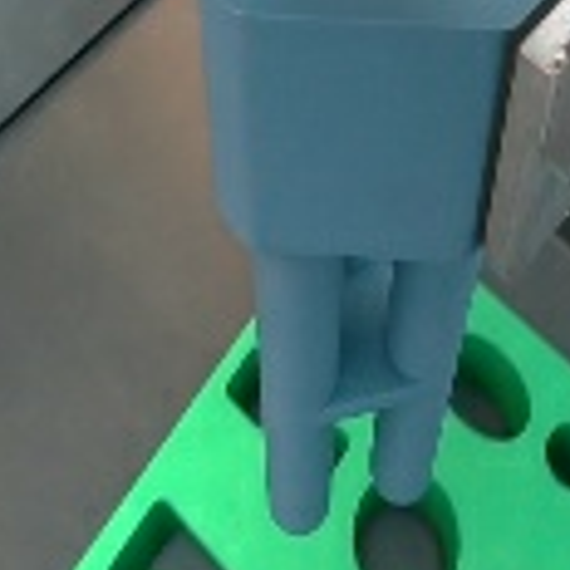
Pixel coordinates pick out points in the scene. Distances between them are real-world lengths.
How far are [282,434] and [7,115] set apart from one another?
0.41 m

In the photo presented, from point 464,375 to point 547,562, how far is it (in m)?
0.10

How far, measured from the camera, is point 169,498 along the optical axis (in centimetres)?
39.1

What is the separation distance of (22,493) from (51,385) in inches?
1.94

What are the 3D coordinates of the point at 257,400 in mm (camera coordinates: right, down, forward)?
(-15, 50, 450)

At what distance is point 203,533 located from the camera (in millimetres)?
384

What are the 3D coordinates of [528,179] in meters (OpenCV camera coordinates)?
(0.039, -0.013, 0.119)

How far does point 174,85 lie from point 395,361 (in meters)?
0.39

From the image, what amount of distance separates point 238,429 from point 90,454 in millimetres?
104

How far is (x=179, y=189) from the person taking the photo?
20.19 inches

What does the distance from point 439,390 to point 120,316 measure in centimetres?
32.3

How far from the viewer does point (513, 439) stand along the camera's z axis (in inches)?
16.78

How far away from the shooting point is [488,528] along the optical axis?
1.234 feet

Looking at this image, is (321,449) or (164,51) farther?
(164,51)

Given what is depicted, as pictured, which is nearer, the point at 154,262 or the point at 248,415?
the point at 248,415

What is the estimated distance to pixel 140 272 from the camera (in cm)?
49.3

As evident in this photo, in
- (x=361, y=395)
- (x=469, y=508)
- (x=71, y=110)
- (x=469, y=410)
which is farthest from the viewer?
(x=71, y=110)

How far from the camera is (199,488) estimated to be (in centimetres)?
39.2

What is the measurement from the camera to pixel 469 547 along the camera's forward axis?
1.224 ft

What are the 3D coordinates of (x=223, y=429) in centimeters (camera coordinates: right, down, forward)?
(-3.1, 5.6, 40.2)

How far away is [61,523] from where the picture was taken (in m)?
0.44

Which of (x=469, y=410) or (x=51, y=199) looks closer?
(x=469, y=410)

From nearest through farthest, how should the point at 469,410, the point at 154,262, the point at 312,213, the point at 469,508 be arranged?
the point at 312,213 → the point at 469,508 → the point at 469,410 → the point at 154,262
